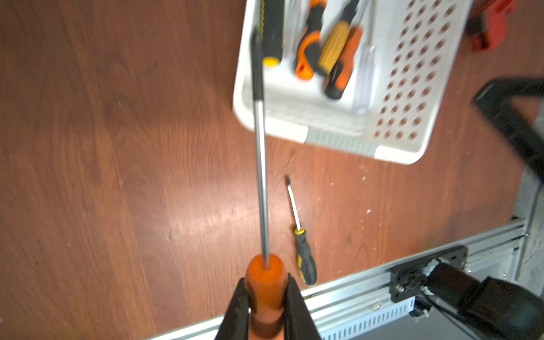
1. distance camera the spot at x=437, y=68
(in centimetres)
20.9 centimetres
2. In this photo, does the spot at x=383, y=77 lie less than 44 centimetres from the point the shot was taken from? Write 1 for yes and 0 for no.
1
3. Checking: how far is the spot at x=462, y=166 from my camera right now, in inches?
14.1 inches
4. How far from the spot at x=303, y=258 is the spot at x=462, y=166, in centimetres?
35.1 centimetres
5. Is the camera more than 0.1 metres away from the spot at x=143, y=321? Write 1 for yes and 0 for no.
1
